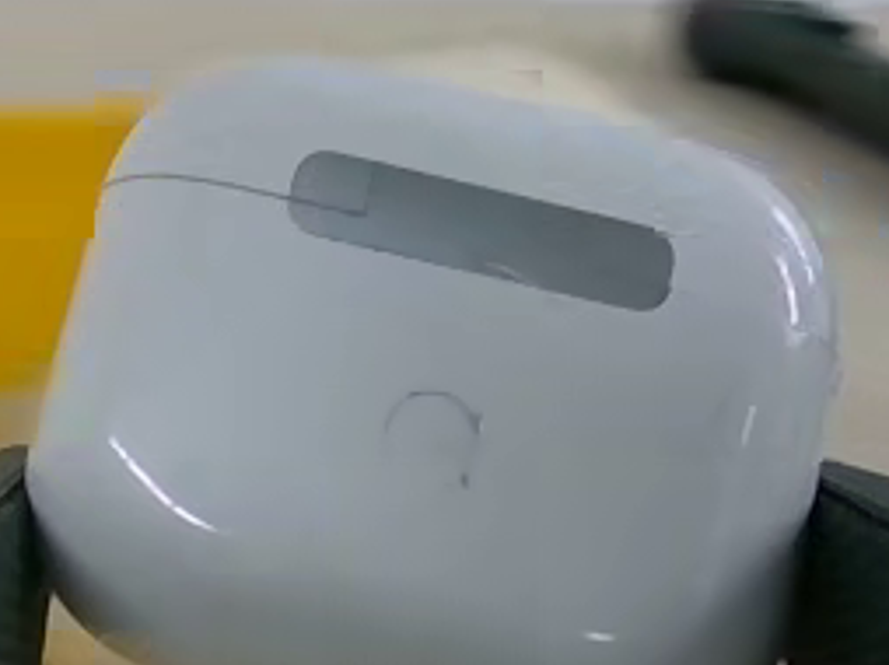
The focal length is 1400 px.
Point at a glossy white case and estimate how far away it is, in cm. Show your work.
Pixel: (470, 495)
Opposite edges: (69, 328), (810, 498)
Size in pixels = √((810 - 69)² + (498 - 328)²) = 760 px
True size ≈ 5.1 cm
Distance from the camera = focal length · true size / size in pixels = 1400 · 5.1 / 760 = 9.4 cm
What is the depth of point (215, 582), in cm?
9.3
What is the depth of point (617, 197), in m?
0.091
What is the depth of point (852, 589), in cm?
8.7
